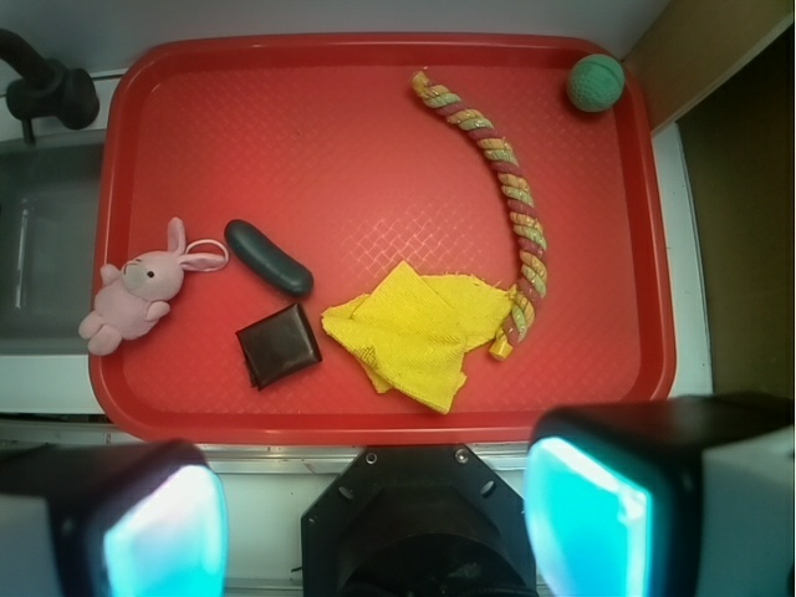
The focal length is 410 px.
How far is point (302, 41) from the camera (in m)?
0.298
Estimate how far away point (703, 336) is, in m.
0.294
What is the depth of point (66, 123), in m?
0.293
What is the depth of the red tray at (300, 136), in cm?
29.4
